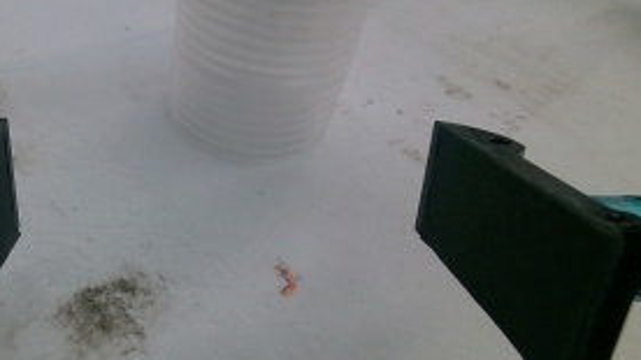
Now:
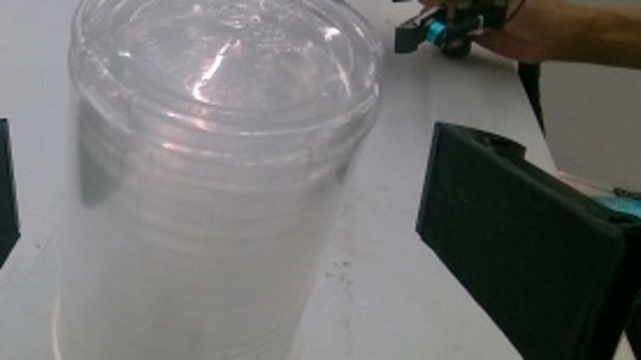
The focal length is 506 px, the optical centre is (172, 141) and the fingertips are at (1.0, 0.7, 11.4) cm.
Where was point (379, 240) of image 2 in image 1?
[578, 120]
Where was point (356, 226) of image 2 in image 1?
[555, 103]
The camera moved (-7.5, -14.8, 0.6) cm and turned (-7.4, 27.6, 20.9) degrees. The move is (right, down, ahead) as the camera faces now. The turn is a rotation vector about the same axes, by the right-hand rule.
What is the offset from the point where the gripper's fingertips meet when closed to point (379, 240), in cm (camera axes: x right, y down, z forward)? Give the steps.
Same point in image 1: (578, 120)
Lens distortion: small
Corrected for the turn = (578, 120) rotated by (7.4, -27.6, -20.9) degrees = (244, -14)
Shift in y = -14 − 240 = -254 px
Pixels from centre = -14 − 141 = -155 px
Depth = (focal length × move down − pixels from centre × move ahead) ÷ shift = (506 × (-14.8) − (-155) × 0.6) ÷ (-254) = (-7488.8 − (-93)) ÷ (-254) = -7395.8 ÷ (-254) = 29.1 cm
Right of the camera = (x − centre x) × depth ÷ focal length = (379 − 172) × 29.1 ÷ 506 = 11.9 cm
Down from the camera = (y − centre y) × depth ÷ focal length = (240 − 141) × 29.1 ÷ 506 = 5.7 cm
From the fingertips = (right, down, depth) − fingertips = (11.9, 5.7, 29.1) − (1.0, 0.7, 11.4) = (10.9, 5.0, 17.7) cm
Would closing now pinch that exact spot? no
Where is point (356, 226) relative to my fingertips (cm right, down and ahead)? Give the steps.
Same point in image 1: (555, 103)
Lens distortion: small
Corrected for the turn = (555, 103) rotated by (7.4, -27.6, -20.9) degrees = (225, -24)
Shift in y = -24 − 226 = -250 px
Pixels from centre = -24 − 141 = -165 px
Depth = (focal length × move down − pixels from centre × move ahead) ÷ shift = (506 × (-14.8) − (-165) × 0.6) ÷ (-250) = (-7488.8 − (-99)) ÷ (-250) = -7389.8 ÷ (-250) = 29.6 cm
Right of the camera = (x − centre x) × depth ÷ focal length = (356 − 172) × 29.6 ÷ 506 = 10.8 cm
Down from the camera = (y − centre y) × depth ÷ focal length = (226 − 141) × 29.6 ÷ 506 = 5.0 cm
From the fingertips = (right, down, depth) − fingertips = (10.8, 5.0, 29.6) − (1.0, 0.7, 11.4) = (9.8, 4.3, 18.2) cm
Would closing now pinch that exact spot? no
